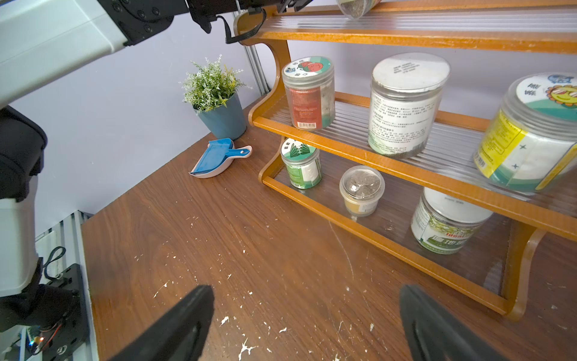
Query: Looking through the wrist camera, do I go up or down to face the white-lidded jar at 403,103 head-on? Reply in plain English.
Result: Shift up.
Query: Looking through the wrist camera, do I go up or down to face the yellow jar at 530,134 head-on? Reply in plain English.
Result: Shift up.
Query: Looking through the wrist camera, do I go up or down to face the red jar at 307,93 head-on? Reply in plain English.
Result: Shift up.
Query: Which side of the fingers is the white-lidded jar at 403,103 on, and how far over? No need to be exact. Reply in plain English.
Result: Around 12 cm to the right.
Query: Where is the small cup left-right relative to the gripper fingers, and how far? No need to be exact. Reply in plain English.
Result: Roughly 12 cm to the right.
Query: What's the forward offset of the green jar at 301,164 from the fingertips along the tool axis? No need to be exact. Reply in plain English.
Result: Roughly 33 cm.
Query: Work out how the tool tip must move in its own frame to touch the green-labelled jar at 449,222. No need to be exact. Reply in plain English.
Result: Go 20 cm to the right, 8 cm down and 16 cm forward.
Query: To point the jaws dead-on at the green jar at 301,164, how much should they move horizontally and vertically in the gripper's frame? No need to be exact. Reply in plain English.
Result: Aligning the claw with the green jar at 301,164 in gripper coordinates takes 1 cm to the right and 7 cm down.
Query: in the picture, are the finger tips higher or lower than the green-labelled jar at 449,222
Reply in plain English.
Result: The finger tips are lower in the picture.
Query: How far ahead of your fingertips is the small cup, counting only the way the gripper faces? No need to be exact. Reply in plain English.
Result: 27 cm.
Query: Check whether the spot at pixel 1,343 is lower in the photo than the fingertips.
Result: Yes.
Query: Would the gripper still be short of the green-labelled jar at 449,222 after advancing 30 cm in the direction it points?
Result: No.
